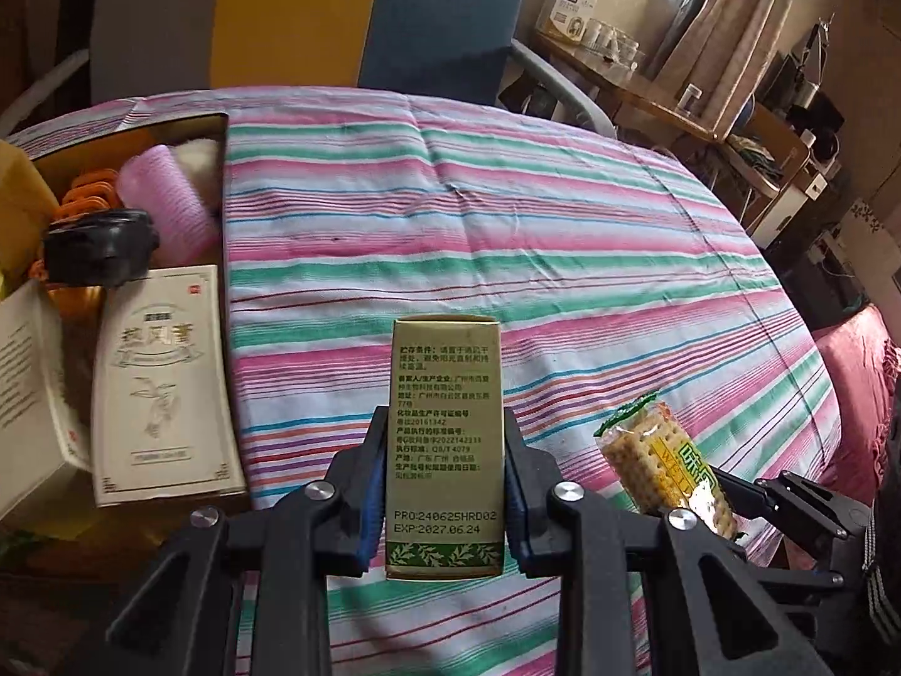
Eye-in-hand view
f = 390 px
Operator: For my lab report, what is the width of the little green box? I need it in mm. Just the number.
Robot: 30
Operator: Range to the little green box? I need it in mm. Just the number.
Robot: 93
